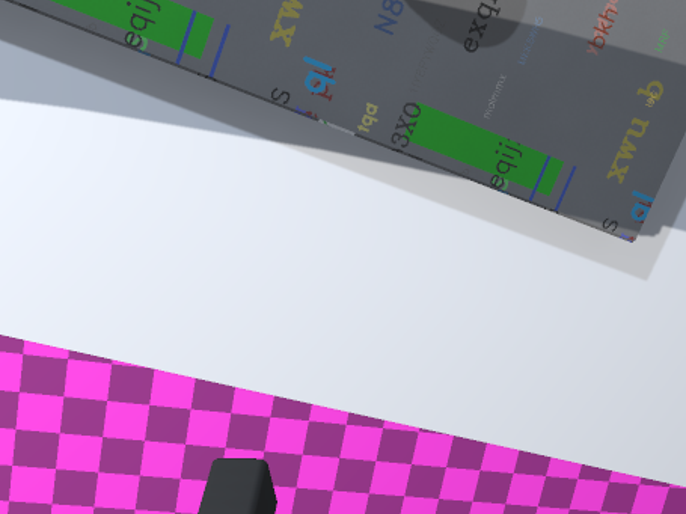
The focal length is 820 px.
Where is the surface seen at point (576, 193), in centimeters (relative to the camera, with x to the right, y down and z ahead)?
(7.6, -2.1, 26.0)

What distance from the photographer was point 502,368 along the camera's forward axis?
0.29 metres

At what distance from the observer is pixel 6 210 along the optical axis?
0.860 ft

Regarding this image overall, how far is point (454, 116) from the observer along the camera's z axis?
0.25 metres

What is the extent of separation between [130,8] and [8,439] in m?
0.14

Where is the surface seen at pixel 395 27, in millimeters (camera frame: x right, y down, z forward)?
(16, -67, 242)

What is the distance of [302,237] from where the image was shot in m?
0.27

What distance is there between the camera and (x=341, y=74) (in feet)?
0.80

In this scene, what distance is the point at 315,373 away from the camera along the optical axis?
0.934 feet

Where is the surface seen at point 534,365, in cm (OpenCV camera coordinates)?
(6.9, 3.9, 29.1)

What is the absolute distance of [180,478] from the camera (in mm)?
292

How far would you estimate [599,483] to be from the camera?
0.31 metres

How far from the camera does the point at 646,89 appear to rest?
25.2cm
